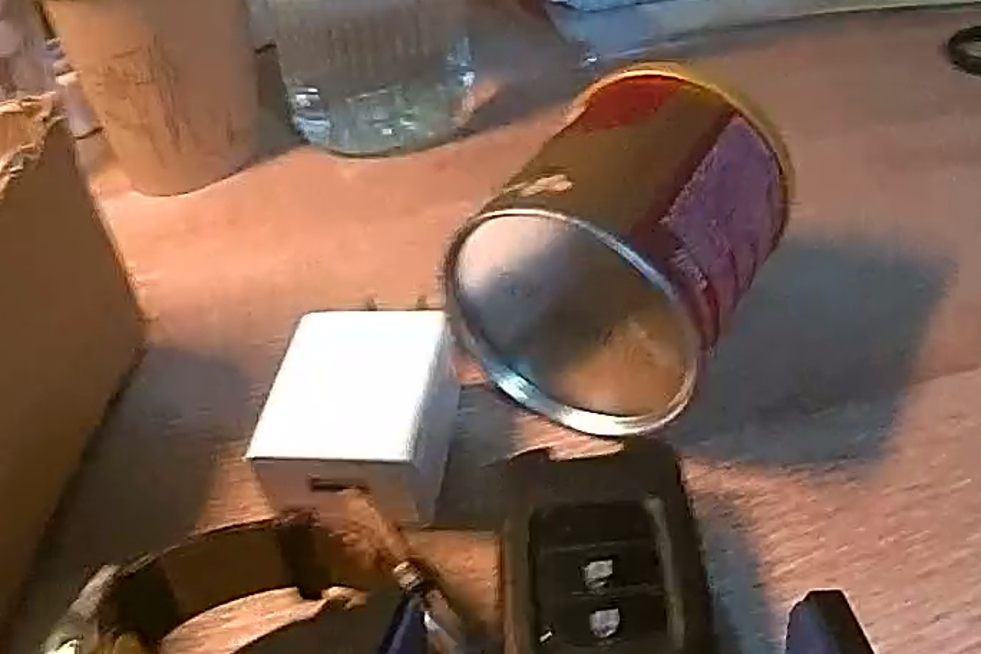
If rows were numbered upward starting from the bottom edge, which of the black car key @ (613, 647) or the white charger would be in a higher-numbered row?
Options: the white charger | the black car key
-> the white charger
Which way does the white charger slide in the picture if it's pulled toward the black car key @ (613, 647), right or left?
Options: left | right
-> right
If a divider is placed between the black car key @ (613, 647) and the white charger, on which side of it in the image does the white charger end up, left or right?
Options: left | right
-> left
